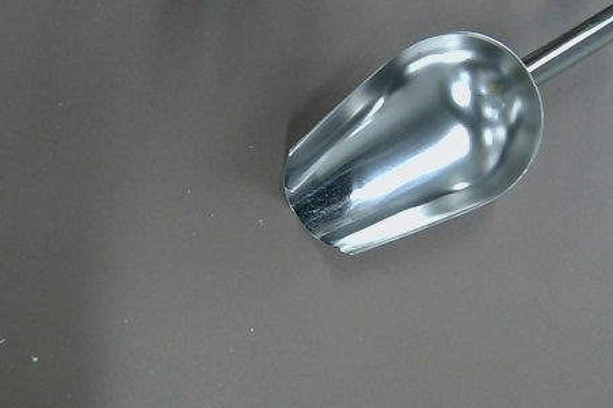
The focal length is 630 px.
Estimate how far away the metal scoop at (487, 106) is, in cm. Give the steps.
Actual size ≈ 8.7 cm
Opposite edges: (435, 37), (529, 162)
Size in pixels = √((529 - 435)² + (162 - 37)²) = 156 px
Depth = focal length · actual size / size in pixels = 630 · 8.7 / 156 = 35.1 cm
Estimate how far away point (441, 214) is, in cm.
35.4
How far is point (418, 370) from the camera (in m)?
0.383
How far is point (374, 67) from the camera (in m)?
0.378
